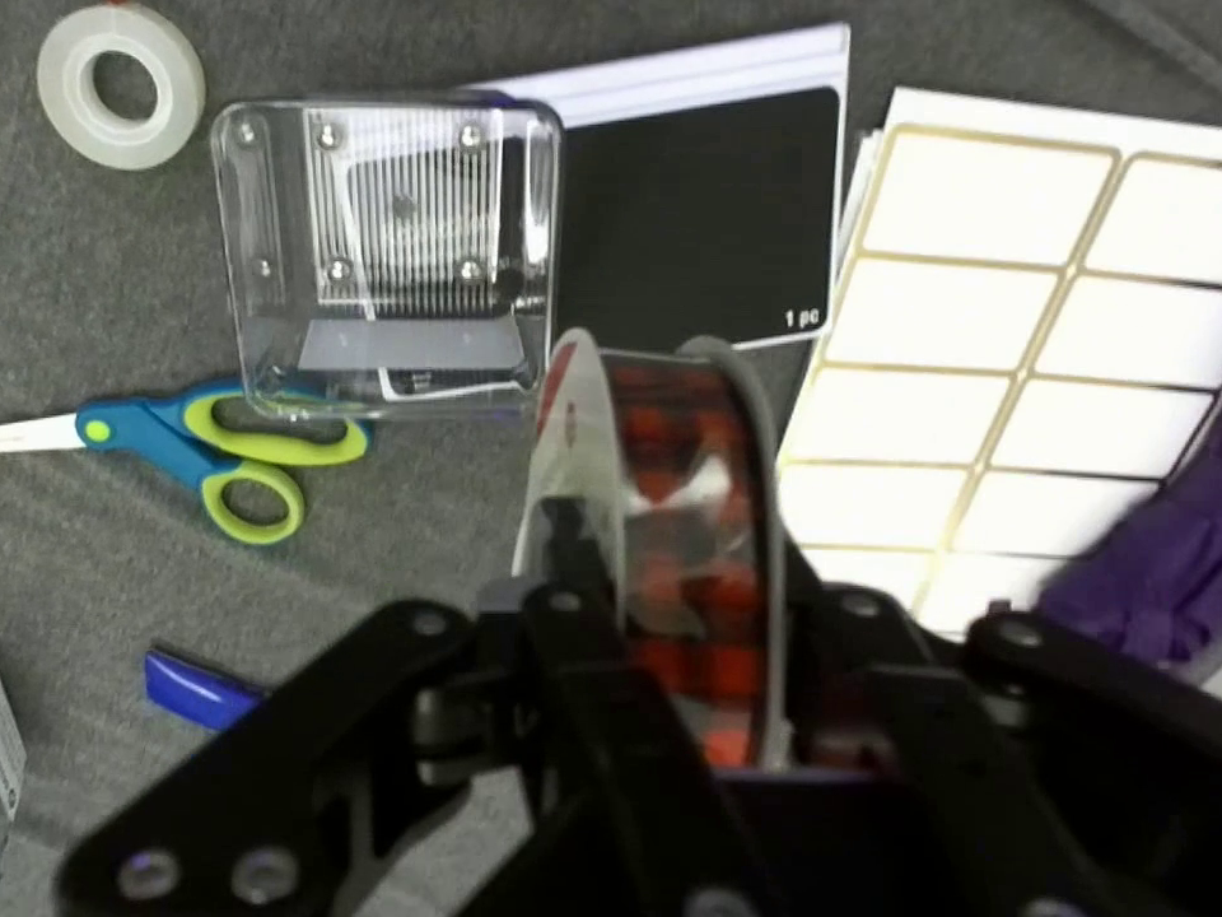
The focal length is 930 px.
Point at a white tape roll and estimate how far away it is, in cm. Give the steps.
Location: (171, 55)
Edges: (40, 87), (204, 87)
Apparent size = 204 - 40 = 164 px
True size ≈ 5.6 cm
Distance = focal length * true size / apparent size = 930 * 5.6 / 164 = 31.8 cm
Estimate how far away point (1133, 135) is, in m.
0.396
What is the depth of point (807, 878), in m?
0.083
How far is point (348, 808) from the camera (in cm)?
10.0
